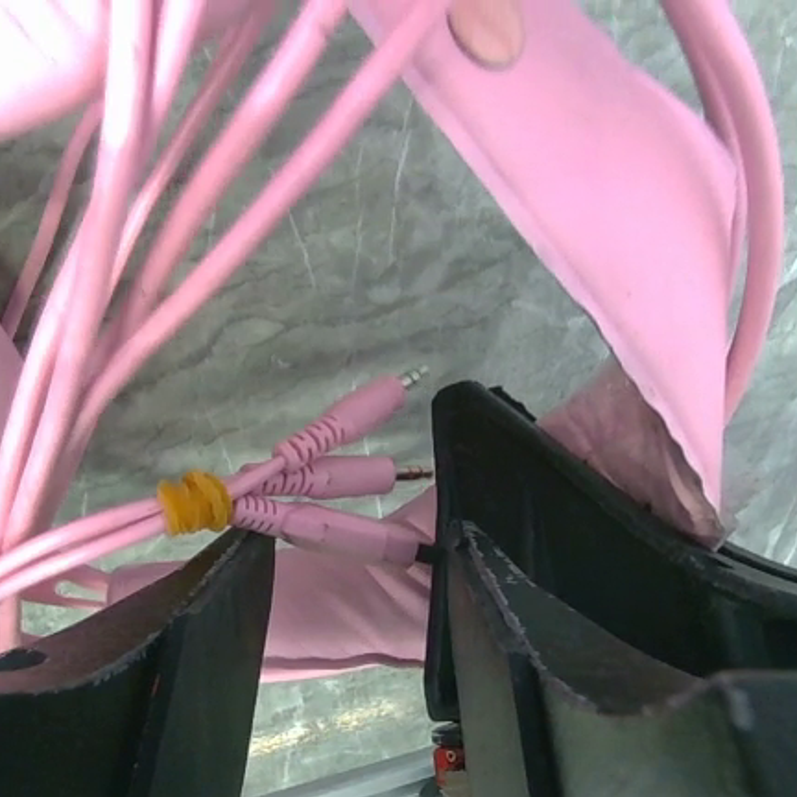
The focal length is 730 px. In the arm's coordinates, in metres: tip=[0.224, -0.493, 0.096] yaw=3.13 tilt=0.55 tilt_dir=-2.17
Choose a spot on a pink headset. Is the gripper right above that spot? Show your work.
Pink headset: at (510, 87)
Going straight down, the gripper lands at: (359, 529)
Error right in the picture ~ 0.013 m
Error up in the picture ~ 0.083 m
Picture right, in the arm's axes = (cos(yaw), sin(yaw)) = (cos(3.13), sin(3.13)) = (-1.000, 0.012)
Picture up, in the arm's axes = (-sin(yaw), cos(yaw)) = (-0.012, -1.000)
Move = error right * picture right + error up * picture up = 0.013 * (-1.000, 0.012) + 0.083 * (-0.012, -1.000) = (-0.014, -0.083) m
New position = tip + move = (0.224, -0.493) + (-0.014, -0.083) = (0.210, -0.576) m
Length of the move = sqrt((-0.014)**2 + (-0.083)**2) = 0.084 m
Lined up (within 0.02 m)? 0.084 >= 0.02, so no
